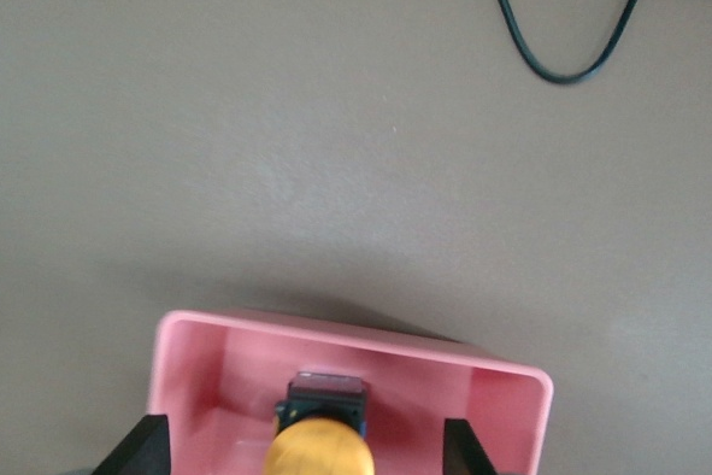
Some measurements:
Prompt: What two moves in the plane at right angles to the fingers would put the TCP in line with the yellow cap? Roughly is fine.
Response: 0cm right and 1cm down.

